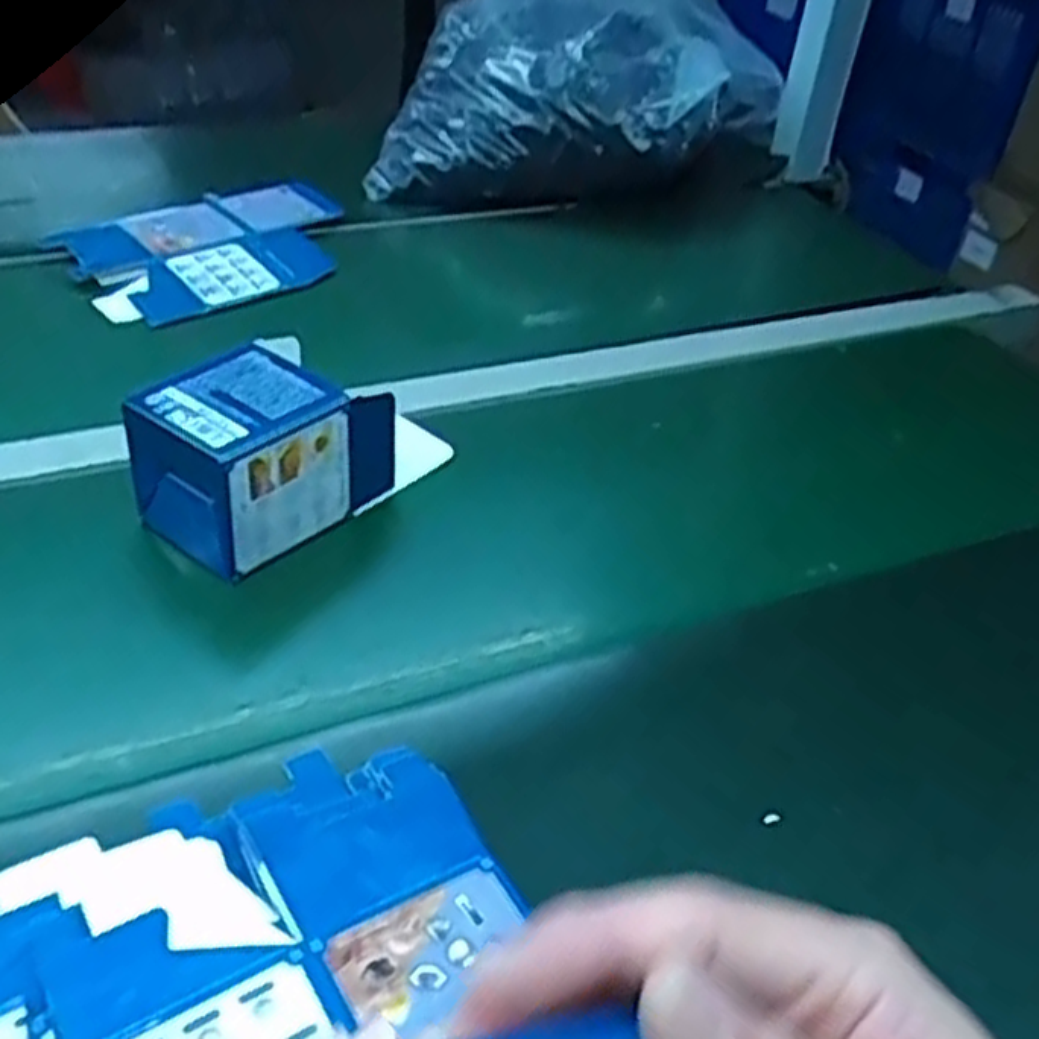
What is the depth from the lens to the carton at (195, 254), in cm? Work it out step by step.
Edges: (77, 277), (343, 210)
Physical size parallel to the image plane ≈ 22.1 cm
Size in pixels = √((343 - 77)² + (277 - 210)²) = 274 px
Focal length ≈ 1070 px
Depth = focal length · physical size / size in pixels = 1070 · 22.1 / 274 = 86.3 cm
